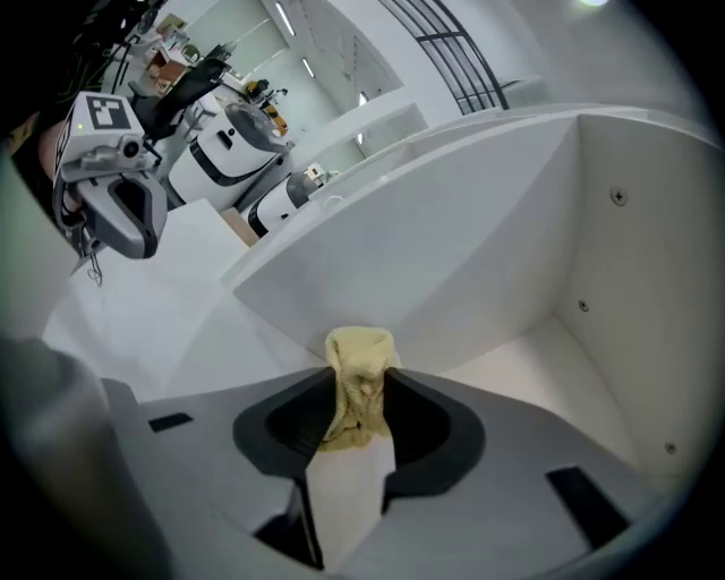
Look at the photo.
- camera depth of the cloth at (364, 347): 10.4 cm.
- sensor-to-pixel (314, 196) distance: 43.5 cm.
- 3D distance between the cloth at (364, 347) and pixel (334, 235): 6.9 cm.
